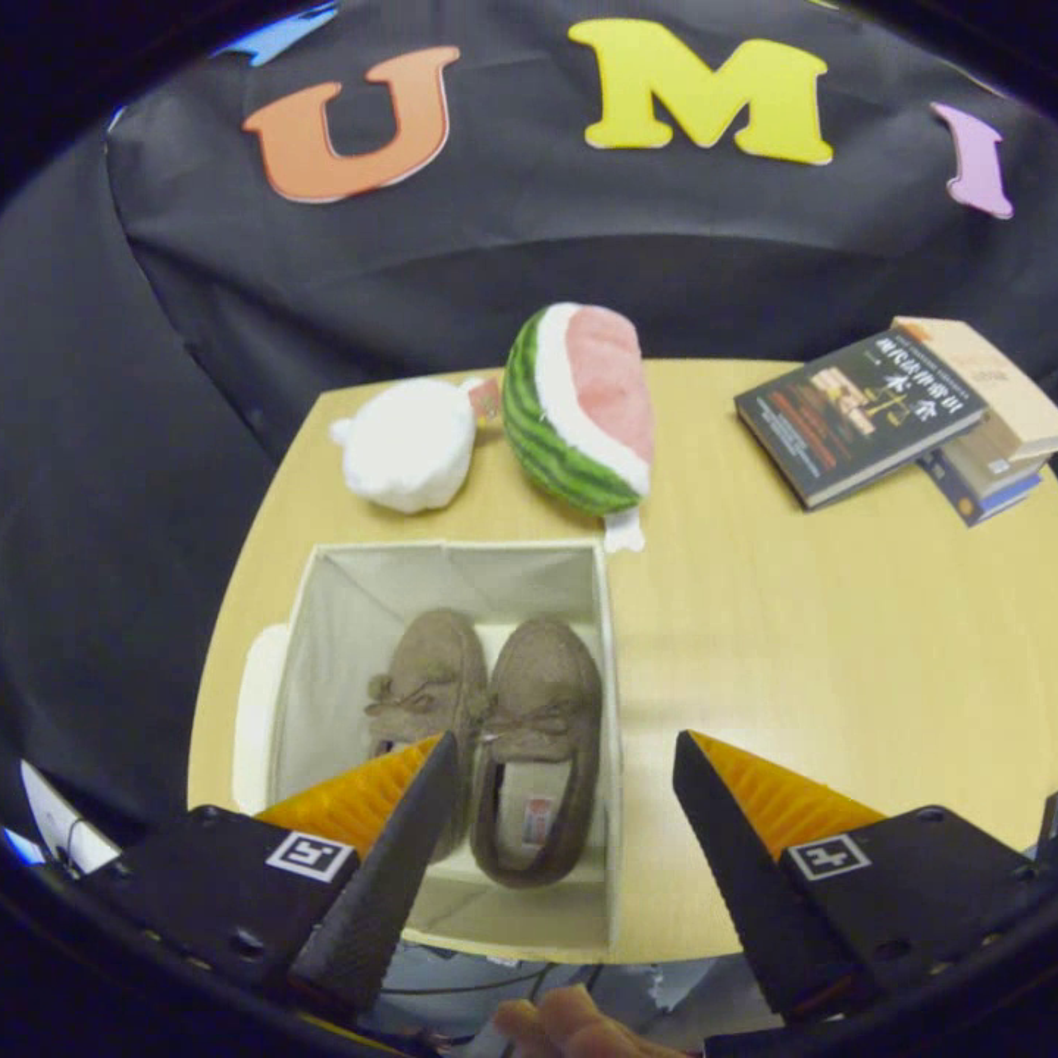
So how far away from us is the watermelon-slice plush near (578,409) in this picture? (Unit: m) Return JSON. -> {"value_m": 0.397}
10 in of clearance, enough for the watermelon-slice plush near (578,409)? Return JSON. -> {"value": true}
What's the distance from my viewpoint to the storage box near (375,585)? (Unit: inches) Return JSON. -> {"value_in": 12.3}
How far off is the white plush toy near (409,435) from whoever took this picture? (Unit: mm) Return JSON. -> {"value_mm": 425}
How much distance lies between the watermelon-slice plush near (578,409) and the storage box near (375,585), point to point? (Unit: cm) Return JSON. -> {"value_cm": 23.5}
